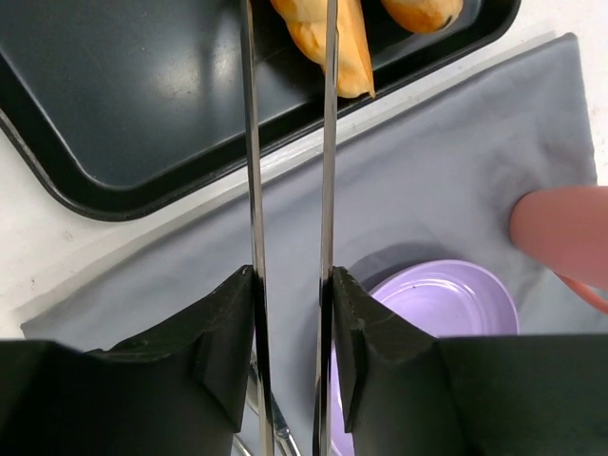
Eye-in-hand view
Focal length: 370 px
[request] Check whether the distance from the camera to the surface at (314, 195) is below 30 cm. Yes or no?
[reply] yes
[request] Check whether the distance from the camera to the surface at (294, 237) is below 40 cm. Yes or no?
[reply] yes
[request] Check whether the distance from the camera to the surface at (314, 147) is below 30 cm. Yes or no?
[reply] yes
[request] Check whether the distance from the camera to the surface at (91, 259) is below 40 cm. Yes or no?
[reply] yes
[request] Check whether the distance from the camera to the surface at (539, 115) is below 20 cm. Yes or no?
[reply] no
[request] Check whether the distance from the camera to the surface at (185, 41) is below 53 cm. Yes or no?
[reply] yes
